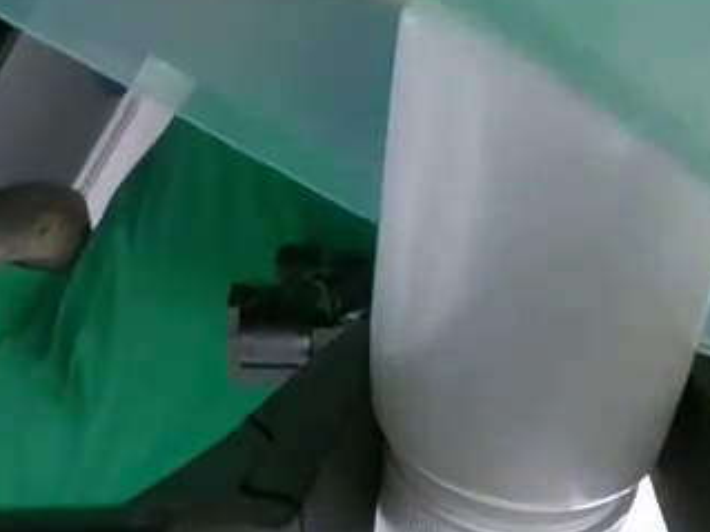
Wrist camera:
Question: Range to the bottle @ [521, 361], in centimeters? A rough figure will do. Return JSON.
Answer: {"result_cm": 7}

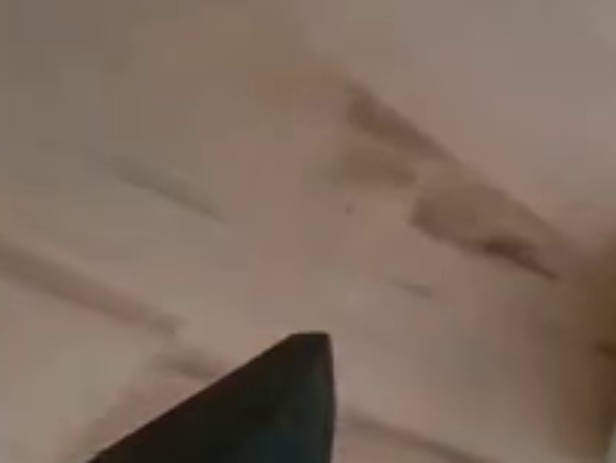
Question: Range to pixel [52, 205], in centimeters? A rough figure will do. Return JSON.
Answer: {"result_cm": 14}

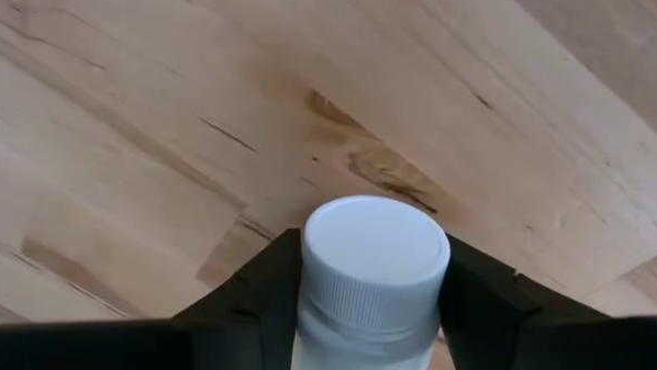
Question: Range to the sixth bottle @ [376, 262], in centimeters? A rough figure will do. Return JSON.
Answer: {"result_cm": 8}

